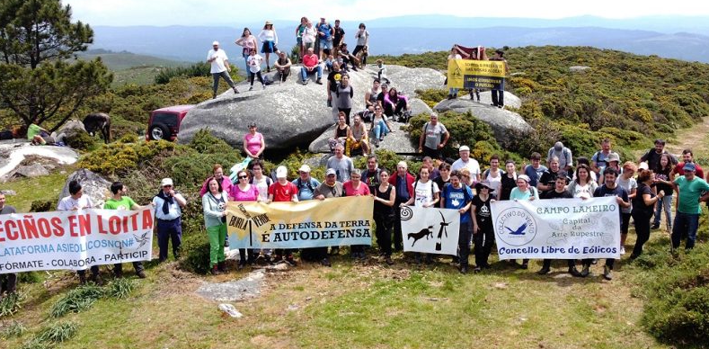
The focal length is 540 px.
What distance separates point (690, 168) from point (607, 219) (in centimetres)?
181

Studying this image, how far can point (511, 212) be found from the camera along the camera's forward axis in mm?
10475

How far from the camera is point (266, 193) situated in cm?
1131

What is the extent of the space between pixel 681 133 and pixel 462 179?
25.1m

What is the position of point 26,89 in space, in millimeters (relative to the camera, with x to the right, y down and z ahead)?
(-15363, -3981, 25108)

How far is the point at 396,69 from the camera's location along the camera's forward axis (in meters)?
30.6

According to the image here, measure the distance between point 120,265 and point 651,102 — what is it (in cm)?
3414

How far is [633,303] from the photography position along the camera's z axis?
9.02 m

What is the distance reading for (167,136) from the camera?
2132 centimetres

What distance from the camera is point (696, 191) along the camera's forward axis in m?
10.0

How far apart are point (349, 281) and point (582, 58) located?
169ft

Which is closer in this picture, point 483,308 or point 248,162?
point 483,308

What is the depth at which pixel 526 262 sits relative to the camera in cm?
1092

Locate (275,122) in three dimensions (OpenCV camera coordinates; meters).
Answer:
(-2.79, -1.83, 18.93)

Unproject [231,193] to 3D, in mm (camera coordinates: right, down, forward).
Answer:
(-2555, 399, 11155)

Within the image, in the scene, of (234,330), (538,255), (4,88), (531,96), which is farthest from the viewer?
(531,96)

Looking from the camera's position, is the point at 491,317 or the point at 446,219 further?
the point at 446,219

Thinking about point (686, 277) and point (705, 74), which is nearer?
point (686, 277)

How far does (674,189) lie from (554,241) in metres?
3.01

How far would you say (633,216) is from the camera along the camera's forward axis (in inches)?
403

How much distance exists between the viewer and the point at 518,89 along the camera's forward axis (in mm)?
31327

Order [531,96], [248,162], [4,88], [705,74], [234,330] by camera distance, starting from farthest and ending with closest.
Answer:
[705,74], [531,96], [4,88], [248,162], [234,330]

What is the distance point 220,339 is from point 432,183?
507cm
